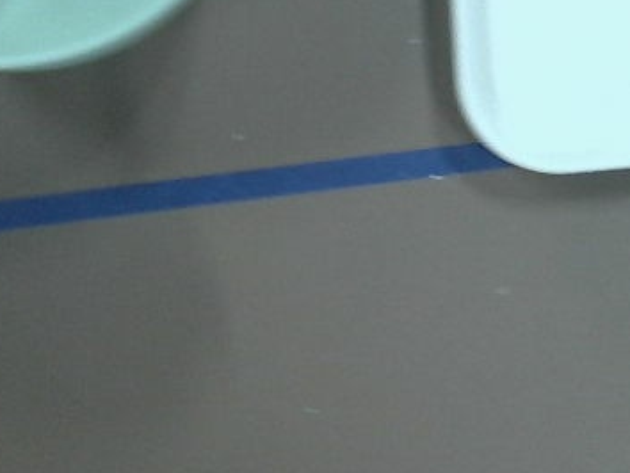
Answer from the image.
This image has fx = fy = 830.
(1) Find the distance between the spot at pixel 139,306 and the camera. A rough figure will do. Tell me briefly.
Solution: 11 inches from the camera.
(2) Find the distance between the spot at pixel 57,377 and the camera. A rough figure will do. Tell me briefly.
Solution: 11 inches from the camera.
(3) Find the distance between the spot at pixel 363,143 and the camera. A rough figure will do. Tell me briefly.
Solution: 11 inches from the camera.
(4) Find the distance between the spot at pixel 161,436 and the camera. A rough figure will do. Tell me briefly.
Solution: 11 inches from the camera.
(5) Find the distance between the spot at pixel 166,162 and the camera. A rough figure will do. Tell me briefly.
Solution: 11 inches from the camera.
(6) Find the distance between the spot at pixel 463,317 and the camera. A rough figure will do. Tell me briefly.
Solution: 11 inches from the camera.
